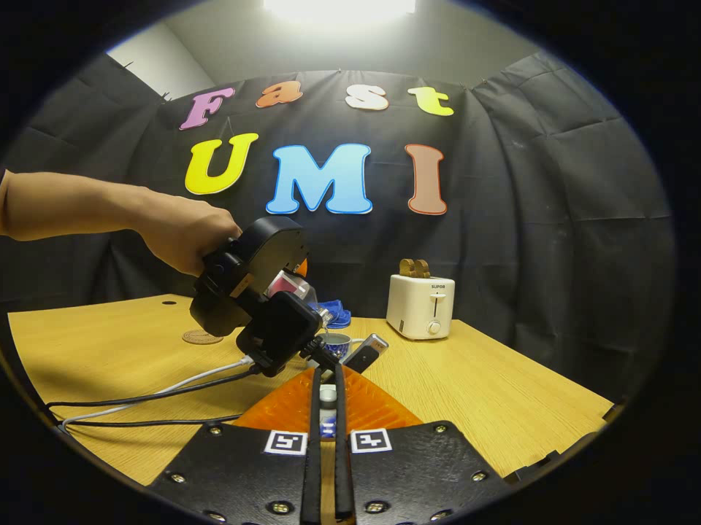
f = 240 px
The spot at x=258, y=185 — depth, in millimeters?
Approximately 734 mm
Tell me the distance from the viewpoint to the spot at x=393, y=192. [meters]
Approximately 0.76 m
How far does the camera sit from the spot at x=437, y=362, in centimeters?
Approximately 39 cm
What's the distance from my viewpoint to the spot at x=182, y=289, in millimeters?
Approximately 726 mm
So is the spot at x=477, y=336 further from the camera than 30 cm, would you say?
Yes
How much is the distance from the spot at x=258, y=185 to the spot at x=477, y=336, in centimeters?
Approximately 88 cm
